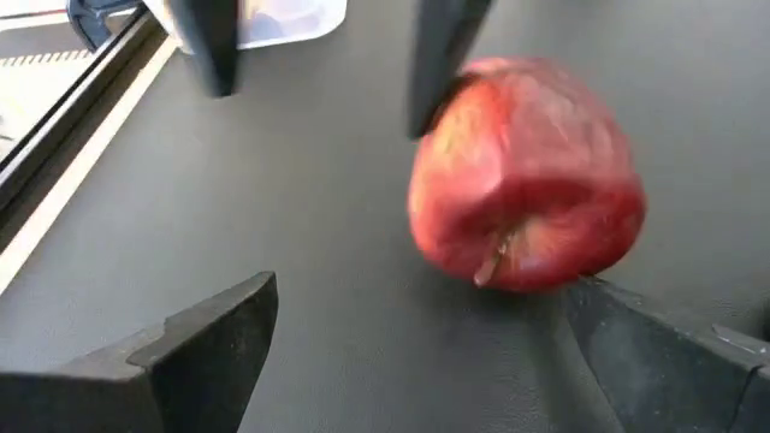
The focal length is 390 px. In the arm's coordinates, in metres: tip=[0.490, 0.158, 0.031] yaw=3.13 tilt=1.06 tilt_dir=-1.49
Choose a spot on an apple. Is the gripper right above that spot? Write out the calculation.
Apple: at (523, 181)
Where the gripper would land: (432, 328)
Error right in the image: about 0.025 m
Error up in the image: about 0.006 m
Image right, in the arm's axes = (cos(yaw), sin(yaw)) = (cos(3.13), sin(3.13)) = (-1.000, 0.012)
Image up, in the arm's axes = (-sin(yaw), cos(yaw)) = (-0.012, -1.000)
Move = error right * image right + error up * image up = 0.025 * (-1.000, 0.012) + 0.006 * (-0.012, -1.000) = (-0.025, -0.006) m
Goal = tip + move = (0.490, 0.158) + (-0.025, -0.006) = (0.465, 0.152) m
Distance to move = sqrt((-0.025)^2 + (-0.006)^2) = 0.026 m
Lined up (within 0.02 m)? 0.026 >= 0.02, so no
